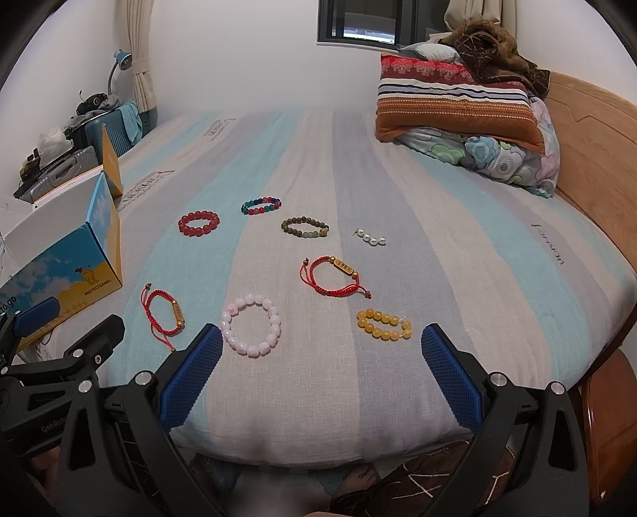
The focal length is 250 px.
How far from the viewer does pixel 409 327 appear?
256 mm

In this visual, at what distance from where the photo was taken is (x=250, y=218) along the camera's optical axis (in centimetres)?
40.0

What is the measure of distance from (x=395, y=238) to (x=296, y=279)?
17.7cm

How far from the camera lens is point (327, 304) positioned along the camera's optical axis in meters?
0.280

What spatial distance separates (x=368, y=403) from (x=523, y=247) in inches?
17.36

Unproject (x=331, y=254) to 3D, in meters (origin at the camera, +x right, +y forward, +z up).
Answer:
(0.008, 0.340, 0.006)

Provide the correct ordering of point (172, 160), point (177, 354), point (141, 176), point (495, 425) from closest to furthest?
point (495, 425) → point (177, 354) → point (141, 176) → point (172, 160)

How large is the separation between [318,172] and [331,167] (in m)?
0.056

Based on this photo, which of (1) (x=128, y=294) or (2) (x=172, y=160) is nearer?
(1) (x=128, y=294)

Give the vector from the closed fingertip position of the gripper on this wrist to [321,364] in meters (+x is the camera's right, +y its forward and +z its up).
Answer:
(-0.005, 0.096, -0.066)

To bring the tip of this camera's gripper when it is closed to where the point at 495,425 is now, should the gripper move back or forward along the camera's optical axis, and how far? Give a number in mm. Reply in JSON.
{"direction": "back", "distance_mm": 85}

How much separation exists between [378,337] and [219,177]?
20.64 inches

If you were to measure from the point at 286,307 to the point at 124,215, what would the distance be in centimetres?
45.1

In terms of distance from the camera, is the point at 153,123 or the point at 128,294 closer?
the point at 128,294

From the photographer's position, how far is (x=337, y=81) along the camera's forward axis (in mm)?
1019

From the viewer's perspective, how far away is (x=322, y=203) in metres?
0.448

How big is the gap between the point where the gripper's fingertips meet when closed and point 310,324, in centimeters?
13.4

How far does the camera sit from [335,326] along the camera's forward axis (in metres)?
0.259

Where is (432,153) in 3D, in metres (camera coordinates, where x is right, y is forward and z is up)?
(0.407, 0.807, 0.403)

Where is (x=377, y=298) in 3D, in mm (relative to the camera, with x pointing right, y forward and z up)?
(63, 288, -47)

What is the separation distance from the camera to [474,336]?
24.6 cm

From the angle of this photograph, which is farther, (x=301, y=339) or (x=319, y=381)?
(x=301, y=339)

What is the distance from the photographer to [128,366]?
19.1 centimetres

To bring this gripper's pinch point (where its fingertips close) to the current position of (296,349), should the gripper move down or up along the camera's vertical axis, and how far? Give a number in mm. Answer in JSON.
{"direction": "down", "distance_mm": 55}

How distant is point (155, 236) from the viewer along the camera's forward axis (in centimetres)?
35.5

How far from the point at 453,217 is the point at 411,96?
0.593 meters

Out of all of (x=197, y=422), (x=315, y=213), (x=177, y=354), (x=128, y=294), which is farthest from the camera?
(x=315, y=213)
